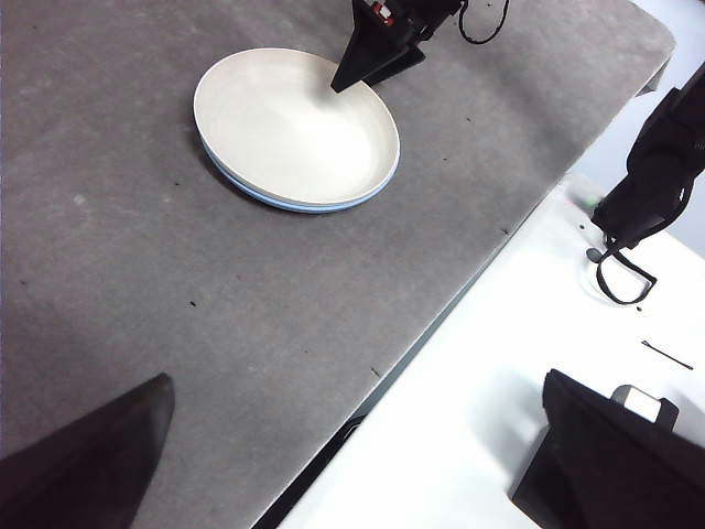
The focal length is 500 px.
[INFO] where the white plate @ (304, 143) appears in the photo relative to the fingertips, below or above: above
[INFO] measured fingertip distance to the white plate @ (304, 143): 41.5 centimeters
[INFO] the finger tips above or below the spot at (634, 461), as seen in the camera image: above
